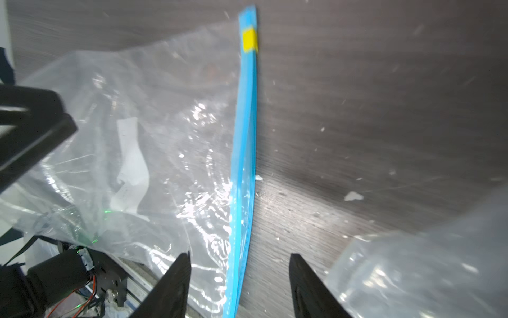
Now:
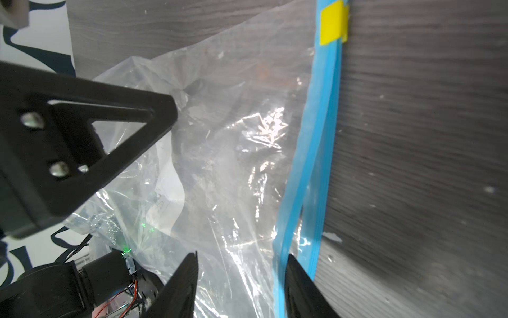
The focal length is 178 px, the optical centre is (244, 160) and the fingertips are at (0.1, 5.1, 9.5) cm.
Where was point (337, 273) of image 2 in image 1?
[263, 203]
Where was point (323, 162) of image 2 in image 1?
[251, 127]
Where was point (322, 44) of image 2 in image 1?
[245, 52]
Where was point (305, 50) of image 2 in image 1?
[235, 53]
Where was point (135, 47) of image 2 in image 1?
[92, 43]
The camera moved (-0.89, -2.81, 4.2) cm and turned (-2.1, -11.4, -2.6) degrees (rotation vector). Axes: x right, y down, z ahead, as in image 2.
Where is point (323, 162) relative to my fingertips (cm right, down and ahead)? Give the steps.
Same point in image 1: (251, 127)
Lens distortion: small, but non-square pixels can throw off triangulation
Estimated depth ≈ 9.8 cm
Right of the camera = (x - centre x) × depth / focal length = (323 - 244) × 9.8 / 178 = 4.3 cm
Down from the camera = (y - centre y) × depth / focal length = (162 - 160) × 9.8 / 178 = 0.1 cm
Offset = (right, down, depth) - fingertips = (4.3, 0.1, 9.8) - (0.1, 5.1, 9.5) = (4.2, -5.0, 0.3) cm
Is that point where the fingertips would close? no
